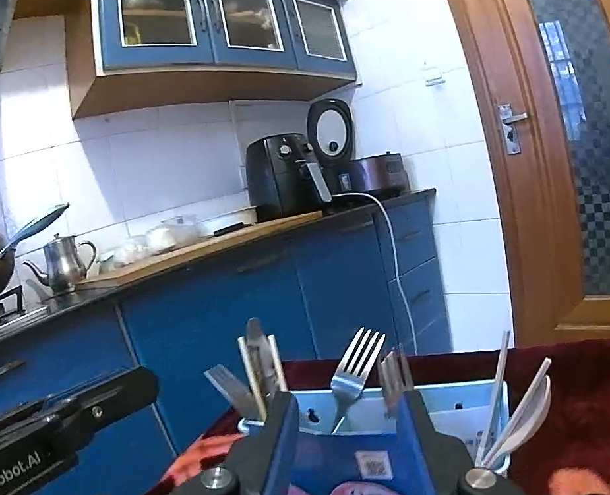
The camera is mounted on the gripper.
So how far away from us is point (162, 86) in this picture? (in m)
Maybe 1.142m.
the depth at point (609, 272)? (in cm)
That's 111.4cm.
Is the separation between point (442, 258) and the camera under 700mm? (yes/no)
no
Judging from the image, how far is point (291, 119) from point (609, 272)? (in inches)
Close to 56.2in.
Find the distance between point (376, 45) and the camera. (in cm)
Estimated at 154.5cm.
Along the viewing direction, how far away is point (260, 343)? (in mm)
326mm or so.
